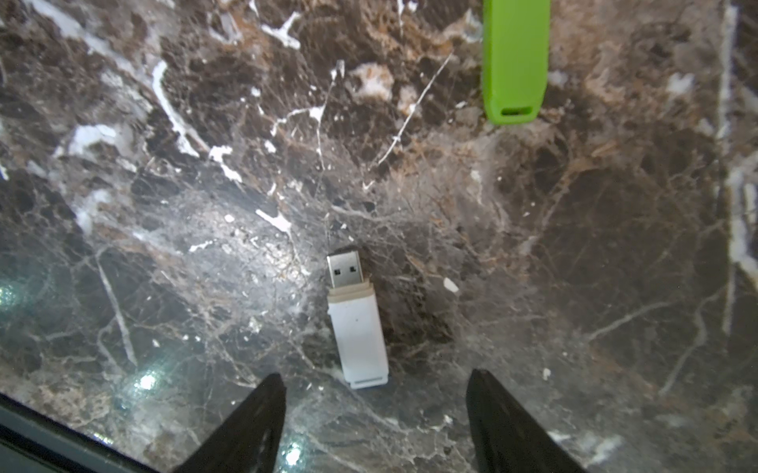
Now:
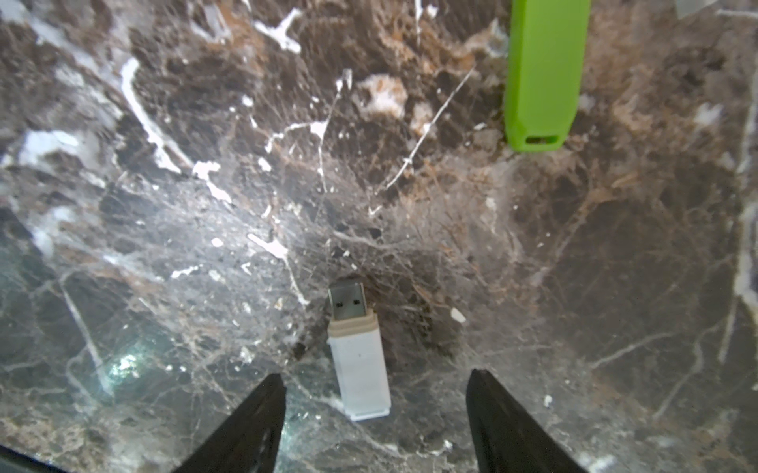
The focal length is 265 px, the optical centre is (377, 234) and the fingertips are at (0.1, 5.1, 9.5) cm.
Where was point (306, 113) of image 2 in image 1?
[306, 100]
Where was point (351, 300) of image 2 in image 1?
[347, 267]
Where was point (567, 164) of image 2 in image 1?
[546, 136]
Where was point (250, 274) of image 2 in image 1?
[258, 247]
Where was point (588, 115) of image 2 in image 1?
[562, 90]
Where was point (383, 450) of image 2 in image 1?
[385, 424]
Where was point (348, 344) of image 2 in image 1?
[345, 309]
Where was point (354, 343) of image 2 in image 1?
[351, 308]
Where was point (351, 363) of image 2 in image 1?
[349, 328]
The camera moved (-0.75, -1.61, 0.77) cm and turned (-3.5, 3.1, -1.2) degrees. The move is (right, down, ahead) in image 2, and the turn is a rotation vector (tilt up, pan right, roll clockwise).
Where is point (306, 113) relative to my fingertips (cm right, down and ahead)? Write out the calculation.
In image 1: (306, 100)
Lens distortion: small
Without the rotation = (306, 100) rotated by (3.5, -3.1, 1.2) degrees = (291, 75)
Parallax in y = 75 − 113 = -38 px
Pixels from centre = 75 − 234 = -159 px
Depth = (focal length × move down − pixels from centre × move ahead) / parallax = (265 × (-1.61) − (-159) × 0.77) / (-38) = (-426.65 − (-122.43)) / (-38) = -304.22 / (-38) = 8.0 cm
Right of the camera ≈ -2.1 cm
Down from the camera ≈ -3.4 cm
From the fingertips = (right, down, depth) − fingertips = (-2.1, -3.4, 8.0) − (0.1, 5.1, 9.5) = (-2.2, -8.5, -1.5) cm
Would the fingertips close on that exact spot? no
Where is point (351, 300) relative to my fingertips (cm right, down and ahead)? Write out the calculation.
In image 1: (347, 267)
Lens distortion: small
Without the rotation = (347, 267) rotated by (3.5, -3.1, 1.2) degrees = (332, 250)
Parallax in y = 250 − 300 = -50 px
Pixels from centre = 250 − 234 = 16 px
Depth = (focal length × move down − pixels from centre × move ahead) / parallax = (265 × (-1.61) − 16 × 0.77) / (-50) = (-426.65 − 12.32) / (-50) = -438.97 / (-50) = 8.8 cm
Right of the camera ≈ -0.9 cm
Down from the camera ≈ 2.0 cm
From the fingertips = (right, down, depth) − fingertips = (-0.9, 2.0, 8.8) − (0.1, 5.1, 9.5) = (-1.0, -3.1, -0.7) cm
Would the fingertips close on that exact spot? no
